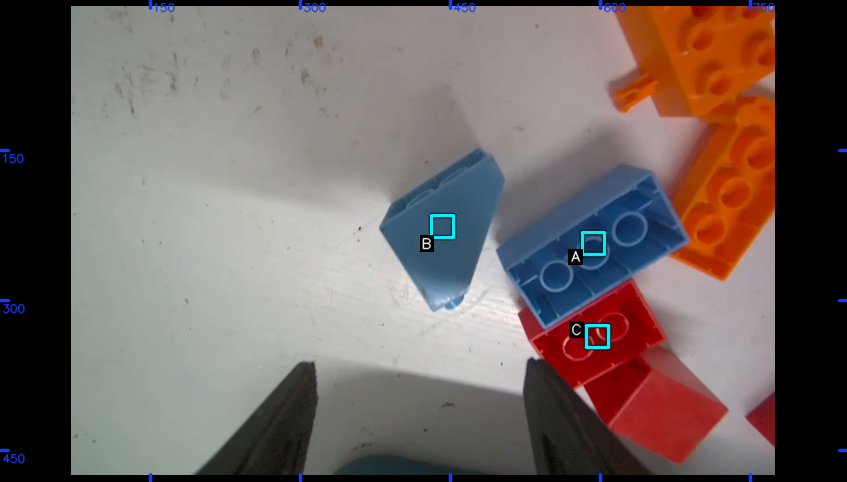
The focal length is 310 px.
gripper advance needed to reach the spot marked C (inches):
1.4
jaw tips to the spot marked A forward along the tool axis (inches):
1.7
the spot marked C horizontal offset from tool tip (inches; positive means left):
-3.0
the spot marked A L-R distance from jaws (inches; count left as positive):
-2.8
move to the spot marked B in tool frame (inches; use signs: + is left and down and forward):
-0.3, -1.1, 1.5
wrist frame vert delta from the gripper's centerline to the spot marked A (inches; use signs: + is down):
-0.7
